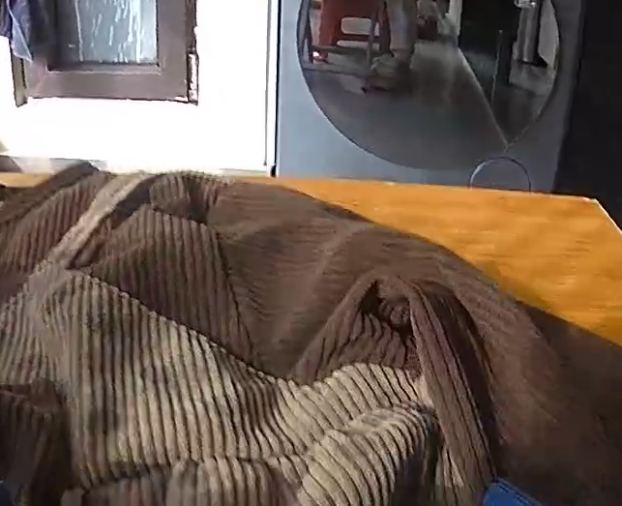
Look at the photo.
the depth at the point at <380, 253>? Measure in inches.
9.5 inches

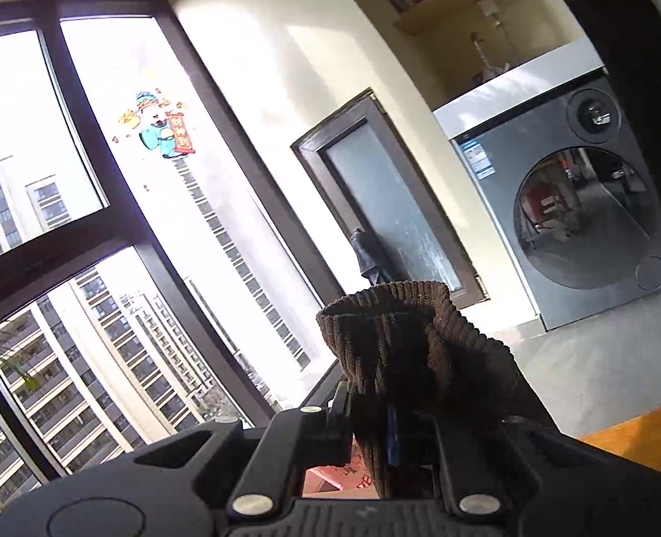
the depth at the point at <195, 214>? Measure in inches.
57.8 inches

